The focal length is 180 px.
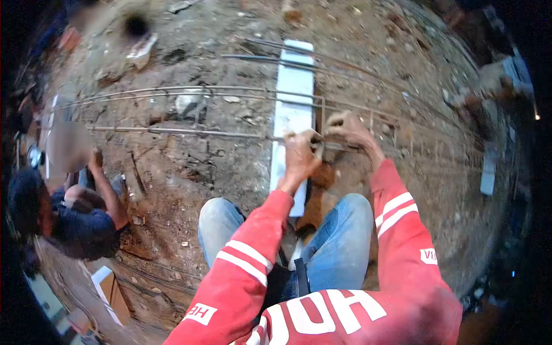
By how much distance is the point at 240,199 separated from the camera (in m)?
0.766

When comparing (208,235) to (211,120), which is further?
(211,120)

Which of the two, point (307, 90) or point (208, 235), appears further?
point (307, 90)

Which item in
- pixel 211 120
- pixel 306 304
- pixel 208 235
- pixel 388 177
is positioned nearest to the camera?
pixel 306 304

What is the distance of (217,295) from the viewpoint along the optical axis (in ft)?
0.666

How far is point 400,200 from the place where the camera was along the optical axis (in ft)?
1.012

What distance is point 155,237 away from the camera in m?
0.742

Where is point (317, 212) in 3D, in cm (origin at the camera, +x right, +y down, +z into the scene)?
(20.9, 22.2, 78.7)

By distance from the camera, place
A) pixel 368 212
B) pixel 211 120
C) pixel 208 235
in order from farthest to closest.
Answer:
pixel 211 120 > pixel 368 212 > pixel 208 235

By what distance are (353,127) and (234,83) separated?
1.829 feet

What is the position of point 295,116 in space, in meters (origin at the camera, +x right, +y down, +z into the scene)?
(0.071, -0.153, 0.530)

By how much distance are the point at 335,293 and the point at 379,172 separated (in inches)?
10.91

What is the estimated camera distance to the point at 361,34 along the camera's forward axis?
2.422 feet

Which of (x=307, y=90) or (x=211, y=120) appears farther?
(x=211, y=120)

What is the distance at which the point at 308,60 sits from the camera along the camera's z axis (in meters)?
0.525

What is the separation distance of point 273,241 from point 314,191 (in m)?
0.488

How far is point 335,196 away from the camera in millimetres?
779

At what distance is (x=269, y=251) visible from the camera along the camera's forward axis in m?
0.312

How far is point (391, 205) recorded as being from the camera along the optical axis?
0.313m

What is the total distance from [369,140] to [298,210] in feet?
0.968

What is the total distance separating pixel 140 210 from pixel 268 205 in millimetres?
800

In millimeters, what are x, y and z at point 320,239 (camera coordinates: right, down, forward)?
(168, 257, 559)

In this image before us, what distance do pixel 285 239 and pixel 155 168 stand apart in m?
0.722
